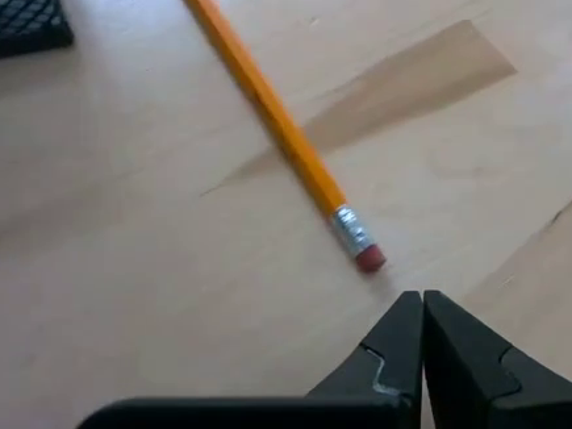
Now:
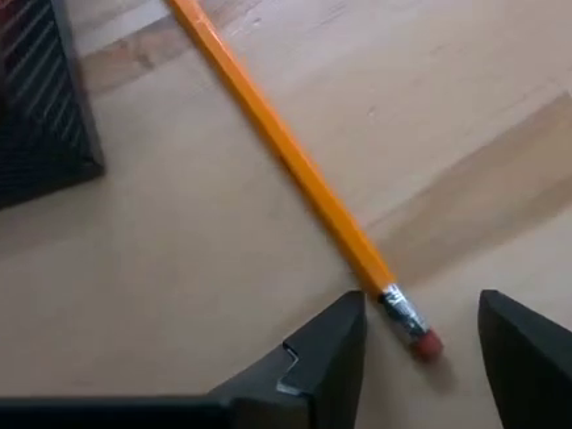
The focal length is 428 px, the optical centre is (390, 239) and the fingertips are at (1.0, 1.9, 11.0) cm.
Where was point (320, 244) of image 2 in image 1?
[253, 122]
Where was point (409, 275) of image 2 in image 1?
[334, 141]
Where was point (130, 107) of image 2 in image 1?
out of view
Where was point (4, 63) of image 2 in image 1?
out of view
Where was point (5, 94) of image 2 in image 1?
out of view
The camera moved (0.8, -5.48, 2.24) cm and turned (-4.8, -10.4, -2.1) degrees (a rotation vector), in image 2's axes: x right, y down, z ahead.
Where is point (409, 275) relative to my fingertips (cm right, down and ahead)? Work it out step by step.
In image 1: (334, 141)
Lens distortion: small
Without the rotation = (334, 141) rotated by (4.8, 10.4, 2.1) degrees = (416, 103)
Disparity in y = 103 − 275 = -172 px
Pixels from centre = 103 − 239 = -136 px
Depth = (focal length × move down − pixels from centre × move ahead) ÷ disparity = (428 × (-5.48) − (-136) × 2.24) ÷ (-172) = (-2345.44 − (-304.64)) ÷ (-172) = -2040.8 ÷ (-172) = 11.9 cm
Right of the camera = (x − centre x) × depth ÷ focal length = (409 − 390) × 11.9 ÷ 428 = 0.5 cm
Down from the camera = (y − centre y) × depth ÷ focal length = (275 − 239) × 11.9 ÷ 428 = 1.0 cm
From the fingertips = (right, down, depth) − fingertips = (0.5, 1.0, 11.9) − (1.0, 1.9, 11.0) = (-0.5, -0.9, 0.9) cm
Between the fingers? maybe
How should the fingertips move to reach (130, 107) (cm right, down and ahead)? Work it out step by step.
In image 1: out of view, so can't triangulate
Depth ≈ 12.3 cm
Right of the camera = (x − centre x) × depth ÷ focal length = (130 − 390) × 12.3 ÷ 428 = -7.5 cm
Down from the camera = (y − centre y) × depth ÷ focal length = (107 − 239) × 12.3 ÷ 428 = -3.8 cm
From the fingertips = (right, down, depth) − fingertips = (-7.5, -3.8, 12.3) − (1.0, 1.9, 11.0) = (-8.5, -5.7, 1.3) cm
Between the fingers? no
